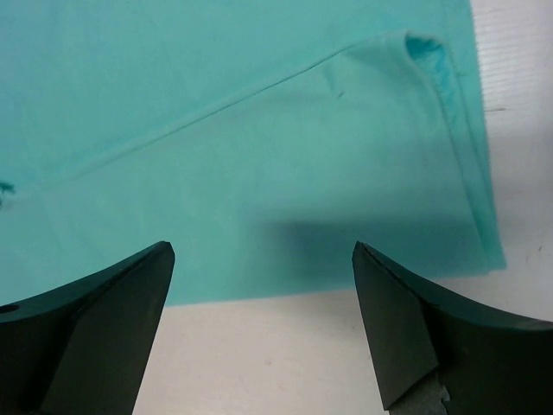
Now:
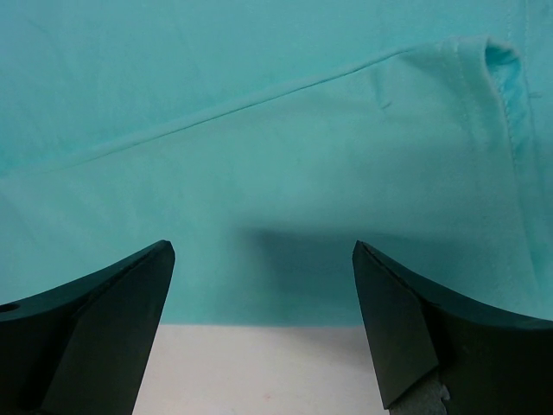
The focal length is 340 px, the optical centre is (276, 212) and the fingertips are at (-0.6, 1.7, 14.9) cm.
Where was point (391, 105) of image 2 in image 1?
[344, 94]
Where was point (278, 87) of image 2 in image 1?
[250, 88]
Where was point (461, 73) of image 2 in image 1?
[395, 62]
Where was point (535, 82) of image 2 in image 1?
[461, 62]
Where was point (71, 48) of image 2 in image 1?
[73, 70]
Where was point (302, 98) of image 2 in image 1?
[271, 96]
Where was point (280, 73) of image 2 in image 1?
[250, 76]
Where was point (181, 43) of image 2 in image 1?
[165, 56]
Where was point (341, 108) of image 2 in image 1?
[304, 101]
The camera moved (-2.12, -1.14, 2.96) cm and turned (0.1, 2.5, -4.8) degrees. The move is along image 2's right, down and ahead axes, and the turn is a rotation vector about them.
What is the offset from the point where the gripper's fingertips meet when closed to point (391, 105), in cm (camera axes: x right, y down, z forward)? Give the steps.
Same point in image 1: (344, 94)
Lens distortion: small
With the camera's turn undone = (344, 94) rotated by (-0.1, -2.5, 4.8) degrees = (338, 101)
Parallax in x = 338 - 391 = -53 px
Pixels from centre = 338 - 276 = 62 px
Depth = (focal length · move right - pixels from centre · move ahead) / parallax = (340 · (-2.12) - 62 · 2.96) / (-53) = (-720.8 - 183.52) / (-53) = -904.32 / (-53) = 17.1 cm
Right of the camera = (x - centre x) · depth / focal length = (391 - 276) · 17.1 / 340 = 5.8 cm
Down from the camera = (y - centre y) · depth / focal length = (105 - 212) · 17.1 / 340 = -5.4 cm
From the fingertips = (right, down, depth) - fingertips = (5.8, -5.4, 17.1) - (-0.6, 1.7, 14.9) = (6.4, -7.1, 2.2) cm
If I closed now, would that point be between the fingertips? no
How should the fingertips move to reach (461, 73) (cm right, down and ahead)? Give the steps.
Same point in image 1: (395, 62)
Lens distortion: small
With the camera's turn undone = (395, 62) rotated by (-0.1, -2.5, 4.8) degrees = (390, 75)
Parallax in x = 390 - 461 = -71 px
Pixels from centre = 390 - 276 = 114 px
Depth = (focal length · move right - pixels from centre · move ahead) / parallax = (340 · (-2.12) - 114 · 2.96) / (-71) = (-720.8 - 337.44) / (-71) = -1058.24 / (-71) = 14.9 cm
Right of the camera = (x - centre x) · depth / focal length = (461 - 276) · 14.9 / 340 = 8.1 cm
Down from the camera = (y - centre y) · depth / focal length = (73 - 212) · 14.9 / 340 = -6.1 cm
From the fingertips = (right, down, depth) - fingertips = (8.1, -6.1, 14.9) - (-0.6, 1.7, 14.9) = (8.7, -7.8, 0.0) cm
If I closed now, would that point be between the fingertips? no
